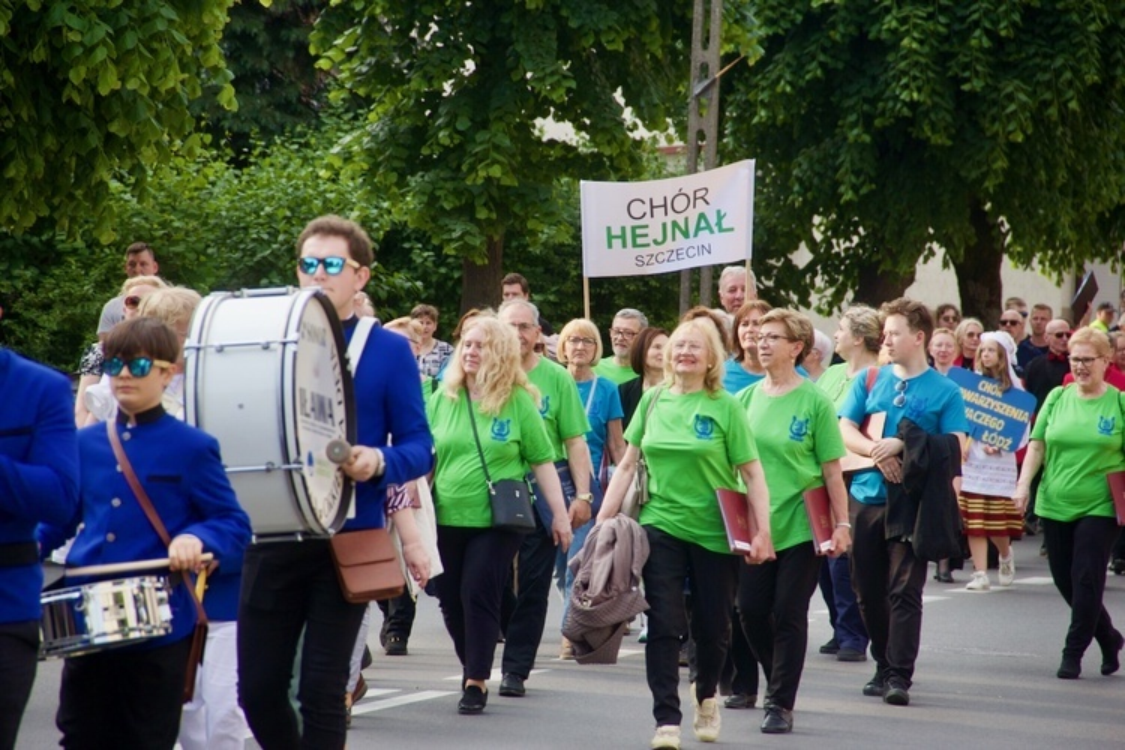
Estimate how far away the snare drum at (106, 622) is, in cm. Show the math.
Edges: (40, 627), (169, 605)
True size ≈ 33.5 cm
Size in pixels = √((169 − 40)² + (627 − 605)²) = 131 px
Focal length ≈ 3810 px
Depth = focal length × true size / size in pixels = 3810 × 33.5 / 131 = 974.3 cm
